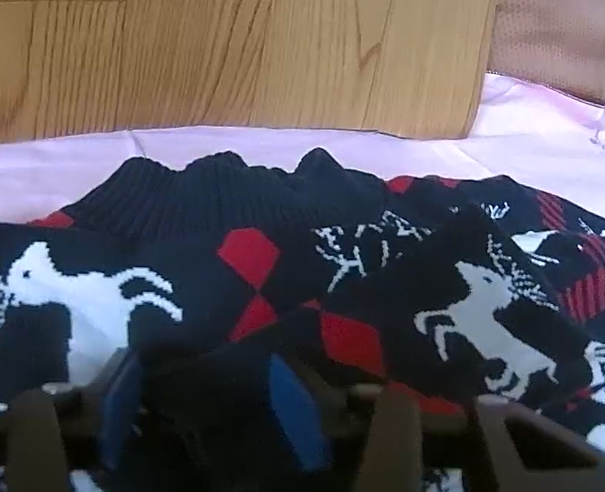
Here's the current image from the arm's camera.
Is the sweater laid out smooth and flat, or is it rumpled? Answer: The sweater is rumpled, with its fabric bunched and folded over itself.
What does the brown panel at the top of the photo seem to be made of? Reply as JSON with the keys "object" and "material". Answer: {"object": "brown panel", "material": "wood or wood-look laminate"}
Could you estimate how far the spot at (474, 37) is from the camera? A rough figure will do. Answer: 15 inches.
Estimate the camera's range to the dark knitted sweater at (260, 271). A rough figure will do. Answer: 8 inches.
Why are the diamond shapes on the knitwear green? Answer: They're red, not green.
what depth is the spot at (349, 5) at
A rough figure will do. Answer: 13 inches.
